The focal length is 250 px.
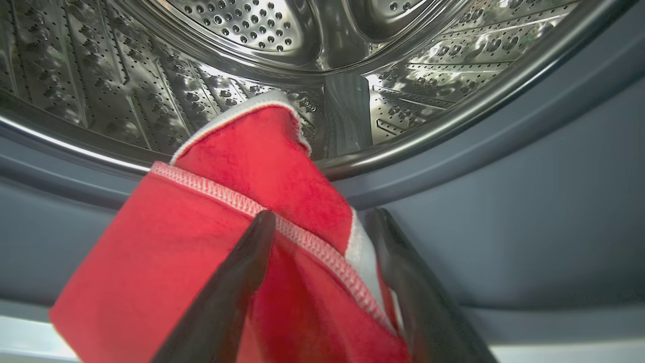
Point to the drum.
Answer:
[252,30]

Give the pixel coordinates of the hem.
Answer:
(227, 198)

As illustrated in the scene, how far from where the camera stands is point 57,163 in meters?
0.139
